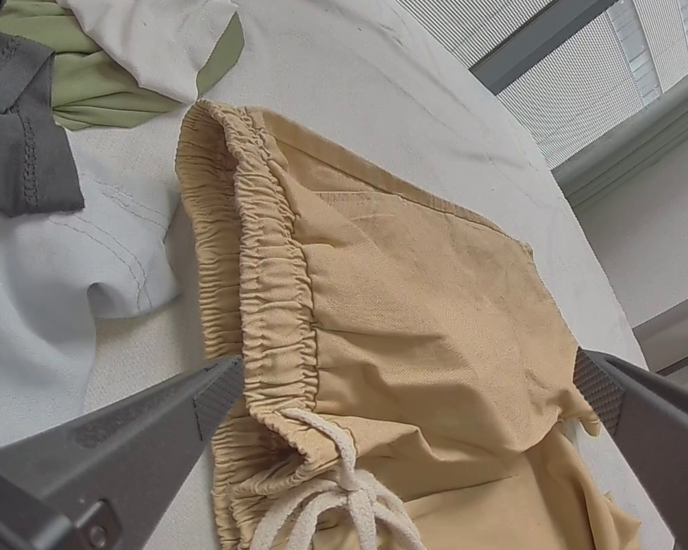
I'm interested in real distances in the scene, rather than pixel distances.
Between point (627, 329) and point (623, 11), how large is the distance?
3.932 ft

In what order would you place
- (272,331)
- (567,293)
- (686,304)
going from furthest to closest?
(686,304)
(567,293)
(272,331)

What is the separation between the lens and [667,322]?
155.7 cm

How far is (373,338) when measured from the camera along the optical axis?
0.156 meters

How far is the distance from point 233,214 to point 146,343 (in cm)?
6.6

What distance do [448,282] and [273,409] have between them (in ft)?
0.658

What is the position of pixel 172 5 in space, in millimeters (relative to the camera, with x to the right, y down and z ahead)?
(-117, -159, 172)

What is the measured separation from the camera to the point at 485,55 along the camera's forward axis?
3.808 ft

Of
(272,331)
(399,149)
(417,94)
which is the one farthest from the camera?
(417,94)

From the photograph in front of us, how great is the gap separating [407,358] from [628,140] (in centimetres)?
187.3

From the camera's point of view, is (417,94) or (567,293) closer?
(417,94)

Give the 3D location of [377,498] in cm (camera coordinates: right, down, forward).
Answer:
(1.2, 10.0, 15.1)

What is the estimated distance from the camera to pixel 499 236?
0.411 meters

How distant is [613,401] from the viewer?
0.236 feet

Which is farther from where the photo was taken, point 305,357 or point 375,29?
point 375,29

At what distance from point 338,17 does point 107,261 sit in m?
0.458

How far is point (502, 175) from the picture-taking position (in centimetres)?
60.1

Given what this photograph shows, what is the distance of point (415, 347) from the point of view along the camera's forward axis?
166 mm

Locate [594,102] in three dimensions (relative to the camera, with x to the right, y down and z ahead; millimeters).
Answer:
(1148, -744, 1230)

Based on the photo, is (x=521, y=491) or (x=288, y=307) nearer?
(x=288, y=307)

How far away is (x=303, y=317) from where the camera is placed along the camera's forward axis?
144mm

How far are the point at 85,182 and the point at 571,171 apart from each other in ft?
6.266

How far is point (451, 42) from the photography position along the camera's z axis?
109.7cm
